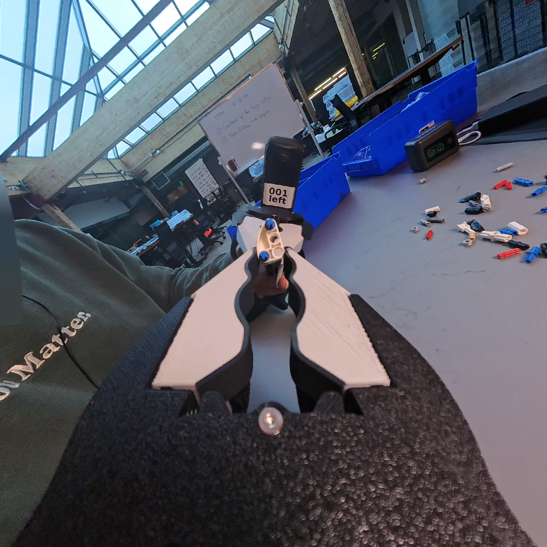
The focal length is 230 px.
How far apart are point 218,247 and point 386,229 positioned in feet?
15.26

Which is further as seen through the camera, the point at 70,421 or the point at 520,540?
the point at 70,421

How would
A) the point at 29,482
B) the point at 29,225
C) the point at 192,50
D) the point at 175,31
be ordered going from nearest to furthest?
the point at 29,482, the point at 29,225, the point at 192,50, the point at 175,31

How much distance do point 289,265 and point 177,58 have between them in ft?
19.13

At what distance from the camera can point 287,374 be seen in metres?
0.24

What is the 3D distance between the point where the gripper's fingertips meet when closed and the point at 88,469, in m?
0.12

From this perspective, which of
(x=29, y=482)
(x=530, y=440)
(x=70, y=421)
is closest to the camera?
(x=530, y=440)

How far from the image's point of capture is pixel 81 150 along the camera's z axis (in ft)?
14.63

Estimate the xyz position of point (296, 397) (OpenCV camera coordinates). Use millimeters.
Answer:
(22, 117, 216)

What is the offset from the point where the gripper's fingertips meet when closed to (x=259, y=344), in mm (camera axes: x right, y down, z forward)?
(-18, 111, 158)

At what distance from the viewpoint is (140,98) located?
4.27 metres

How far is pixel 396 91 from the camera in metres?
2.85

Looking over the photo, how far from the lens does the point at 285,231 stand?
227 millimetres

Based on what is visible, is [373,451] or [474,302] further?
[474,302]

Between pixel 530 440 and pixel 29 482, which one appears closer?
pixel 530 440

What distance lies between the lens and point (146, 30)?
469.2 centimetres

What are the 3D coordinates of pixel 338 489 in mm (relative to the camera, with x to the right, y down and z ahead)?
(12, 40, 42)

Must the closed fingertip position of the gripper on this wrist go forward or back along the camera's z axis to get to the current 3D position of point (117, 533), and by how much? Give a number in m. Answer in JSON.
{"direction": "back", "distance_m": 0.115}

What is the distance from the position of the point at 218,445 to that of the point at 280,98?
274.6cm

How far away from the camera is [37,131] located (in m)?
4.84

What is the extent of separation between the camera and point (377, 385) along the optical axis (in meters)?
0.06

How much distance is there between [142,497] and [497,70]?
19.272ft

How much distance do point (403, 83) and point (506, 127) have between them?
3263 millimetres

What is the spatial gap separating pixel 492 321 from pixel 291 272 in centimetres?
17.3

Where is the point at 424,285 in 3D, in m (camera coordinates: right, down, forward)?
(0.156, 0.012, 0.237)

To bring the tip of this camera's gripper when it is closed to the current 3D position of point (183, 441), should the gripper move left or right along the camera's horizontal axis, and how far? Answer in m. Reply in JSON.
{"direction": "left", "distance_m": 0.019}

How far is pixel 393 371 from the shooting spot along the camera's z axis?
0.07 metres
